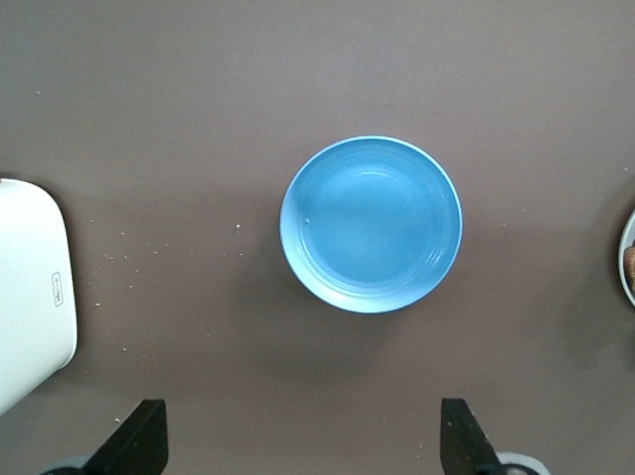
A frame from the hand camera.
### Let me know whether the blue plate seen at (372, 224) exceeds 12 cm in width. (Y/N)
Y

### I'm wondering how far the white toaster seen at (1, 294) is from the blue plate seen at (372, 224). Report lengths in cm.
37.0 cm

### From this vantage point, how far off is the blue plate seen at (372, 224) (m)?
0.527 m

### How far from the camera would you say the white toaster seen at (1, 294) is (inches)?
16.7 in

